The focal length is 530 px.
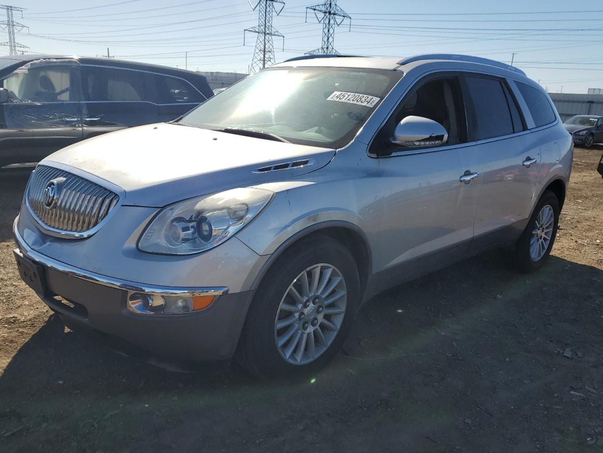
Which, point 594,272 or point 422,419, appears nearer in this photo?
point 422,419

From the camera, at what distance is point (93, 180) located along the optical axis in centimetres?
264

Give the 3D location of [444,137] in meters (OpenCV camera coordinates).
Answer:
(0.94, -0.59, 3.49)

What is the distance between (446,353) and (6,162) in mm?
6036

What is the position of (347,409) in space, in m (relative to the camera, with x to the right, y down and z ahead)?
(0.25, 0.98, 2.83)

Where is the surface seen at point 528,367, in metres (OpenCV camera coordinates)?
(1.49, 0.92, 3.46)

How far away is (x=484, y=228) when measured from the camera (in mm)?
4246

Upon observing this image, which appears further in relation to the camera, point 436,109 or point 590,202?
point 590,202

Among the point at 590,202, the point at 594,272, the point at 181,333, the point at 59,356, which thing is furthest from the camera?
the point at 590,202

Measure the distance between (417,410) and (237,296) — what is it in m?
1.21

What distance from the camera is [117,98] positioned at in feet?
25.3

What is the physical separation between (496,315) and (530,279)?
111cm

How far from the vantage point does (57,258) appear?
258cm

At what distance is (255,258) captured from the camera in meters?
2.52

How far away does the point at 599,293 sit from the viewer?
4.84 meters

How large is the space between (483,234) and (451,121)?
3.23ft

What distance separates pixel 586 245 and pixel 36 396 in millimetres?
6136

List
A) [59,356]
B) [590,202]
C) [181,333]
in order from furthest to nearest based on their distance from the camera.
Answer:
[590,202]
[59,356]
[181,333]

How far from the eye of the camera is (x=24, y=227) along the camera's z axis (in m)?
2.97

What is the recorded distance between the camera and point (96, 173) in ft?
8.87

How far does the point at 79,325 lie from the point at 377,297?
2486 mm

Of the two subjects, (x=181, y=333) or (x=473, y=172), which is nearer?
(x=181, y=333)

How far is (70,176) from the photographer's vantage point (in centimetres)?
279
